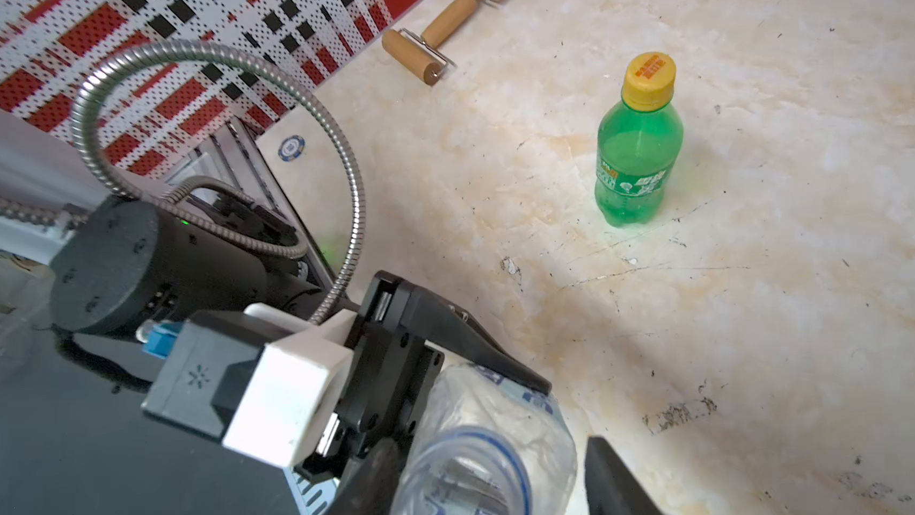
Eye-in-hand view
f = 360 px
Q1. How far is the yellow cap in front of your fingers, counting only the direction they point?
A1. 184 mm.

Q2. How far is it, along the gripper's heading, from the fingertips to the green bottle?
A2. 200 mm.

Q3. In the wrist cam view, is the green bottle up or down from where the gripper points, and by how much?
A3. 53 mm up.

